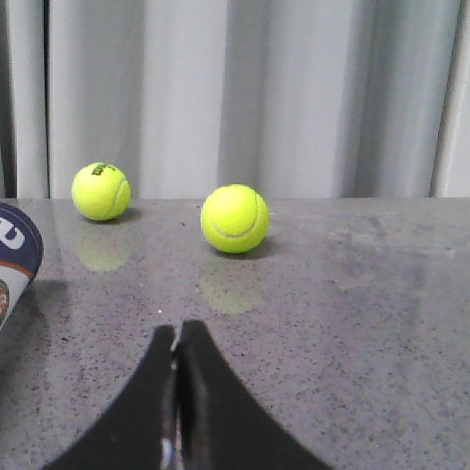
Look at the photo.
To center on the tennis ball at column 234, row 217, the arm must translate right.
In the gripper's forward direction, the gap from the tips to the tennis ball at column 234, row 217 measures 32.6 cm.
